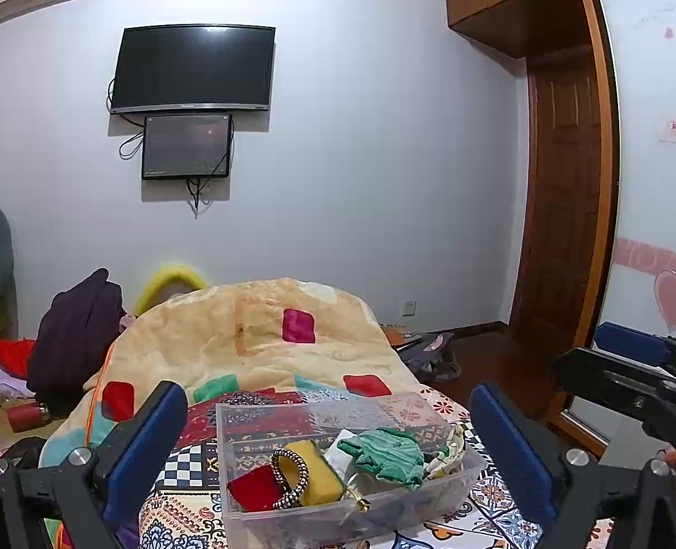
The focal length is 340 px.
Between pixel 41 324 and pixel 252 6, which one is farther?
pixel 252 6

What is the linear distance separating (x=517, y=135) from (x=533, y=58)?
63.1 centimetres

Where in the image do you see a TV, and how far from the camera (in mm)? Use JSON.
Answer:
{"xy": [193, 69], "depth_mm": 1208}

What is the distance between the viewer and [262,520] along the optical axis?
0.679 ft

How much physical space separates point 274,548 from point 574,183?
7.249 ft

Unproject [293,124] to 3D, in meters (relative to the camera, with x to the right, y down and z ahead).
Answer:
(-0.206, -0.712, 1.507)

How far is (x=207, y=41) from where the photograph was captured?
119.2cm

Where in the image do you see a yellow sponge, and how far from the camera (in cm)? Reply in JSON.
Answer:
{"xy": [315, 470], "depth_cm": 24.5}

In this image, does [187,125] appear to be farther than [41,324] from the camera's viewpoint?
Yes

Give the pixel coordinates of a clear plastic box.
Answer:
(463, 478)

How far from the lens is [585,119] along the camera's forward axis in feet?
4.88

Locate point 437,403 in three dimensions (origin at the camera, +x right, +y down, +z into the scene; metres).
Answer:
(0.195, 0.250, 0.615)

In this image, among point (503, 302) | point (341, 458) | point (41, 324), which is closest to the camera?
point (341, 458)

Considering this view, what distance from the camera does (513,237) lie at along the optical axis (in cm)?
219.6

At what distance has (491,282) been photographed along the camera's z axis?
2225 millimetres

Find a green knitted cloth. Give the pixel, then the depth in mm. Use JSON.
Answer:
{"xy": [385, 454], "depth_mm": 274}

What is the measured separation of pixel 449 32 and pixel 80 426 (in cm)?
247.9

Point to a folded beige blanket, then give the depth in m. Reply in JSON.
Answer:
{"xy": [262, 333], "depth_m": 0.786}

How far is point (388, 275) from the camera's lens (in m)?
1.89

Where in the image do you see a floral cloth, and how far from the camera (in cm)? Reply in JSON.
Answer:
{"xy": [449, 454], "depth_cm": 27.3}

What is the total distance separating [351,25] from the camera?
1461 mm

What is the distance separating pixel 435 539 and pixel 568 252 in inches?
79.33

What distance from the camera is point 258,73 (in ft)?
4.33
